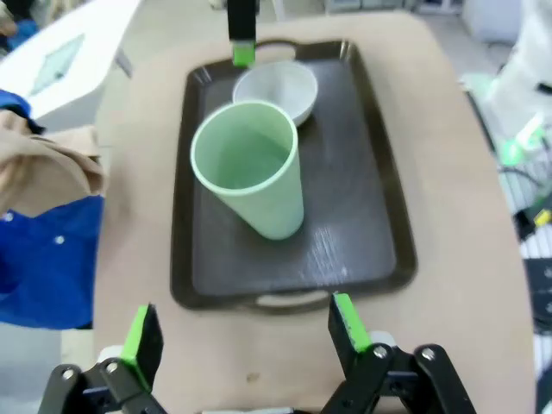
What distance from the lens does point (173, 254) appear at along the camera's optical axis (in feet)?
1.23

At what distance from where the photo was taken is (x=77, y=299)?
493 mm

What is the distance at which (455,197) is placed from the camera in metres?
0.35

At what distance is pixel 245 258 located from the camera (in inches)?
14.93

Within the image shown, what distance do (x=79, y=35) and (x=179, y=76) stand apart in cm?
58.8

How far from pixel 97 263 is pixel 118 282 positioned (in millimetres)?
53

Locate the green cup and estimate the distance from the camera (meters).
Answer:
[249, 167], 0.347 meters

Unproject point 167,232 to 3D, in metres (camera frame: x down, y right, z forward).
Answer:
(0.026, -0.140, 0.417)

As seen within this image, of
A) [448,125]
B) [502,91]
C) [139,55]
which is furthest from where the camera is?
[139,55]

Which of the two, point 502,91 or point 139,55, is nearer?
point 502,91

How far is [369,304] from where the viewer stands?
0.34m

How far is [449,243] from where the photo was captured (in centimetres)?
33.7

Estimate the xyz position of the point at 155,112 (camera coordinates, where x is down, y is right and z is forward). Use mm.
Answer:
(-177, -200, 506)

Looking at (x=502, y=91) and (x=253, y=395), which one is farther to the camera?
(x=502, y=91)

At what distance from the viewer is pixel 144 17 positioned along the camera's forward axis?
2276 mm

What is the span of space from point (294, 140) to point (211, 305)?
0.721 feet

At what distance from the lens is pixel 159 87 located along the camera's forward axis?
1.734ft

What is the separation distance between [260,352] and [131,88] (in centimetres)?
53.0
